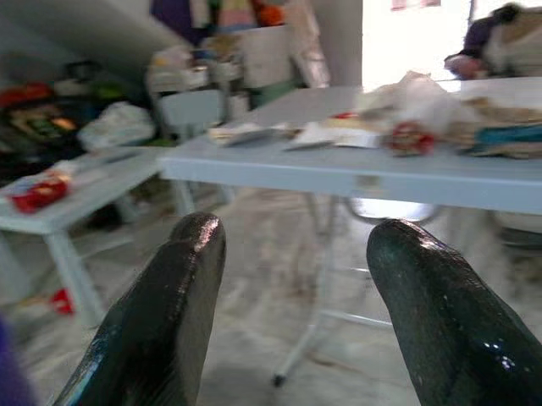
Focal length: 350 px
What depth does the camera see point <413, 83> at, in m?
Roughly 0.507 metres.
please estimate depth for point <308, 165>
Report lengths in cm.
Roughly 52.7 centimetres.
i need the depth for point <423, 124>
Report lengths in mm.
Roughly 513 millimetres.
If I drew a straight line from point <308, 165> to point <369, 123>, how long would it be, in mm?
Roughly 138 millimetres.
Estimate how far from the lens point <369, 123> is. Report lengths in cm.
Roughly 57.4 centimetres.
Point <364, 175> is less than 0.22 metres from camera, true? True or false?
False.
